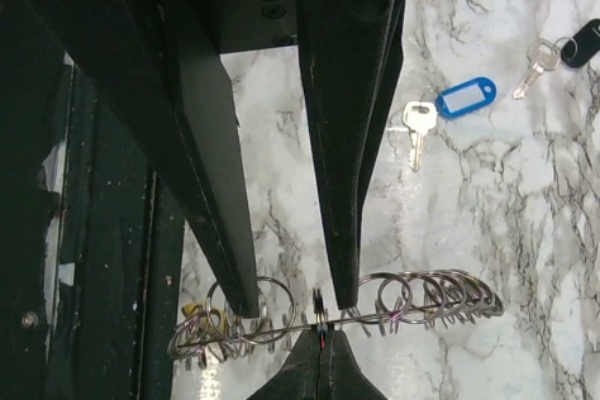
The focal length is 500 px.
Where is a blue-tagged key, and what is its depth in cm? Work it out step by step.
Location: (472, 95)
Edges: (438, 108), (495, 86)
Apparent size = sqrt((495 - 438)^2 + (108 - 86)^2) = 61 px
True size: about 4.8 cm
Distance from the camera = focal length * true size / apparent size = 500 * 4.8 / 61 = 39.3 cm
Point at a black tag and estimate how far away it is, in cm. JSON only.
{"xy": [593, 36], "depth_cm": 38.0}
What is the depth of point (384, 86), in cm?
13.7
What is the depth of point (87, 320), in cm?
36.1
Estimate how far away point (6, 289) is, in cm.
35.7
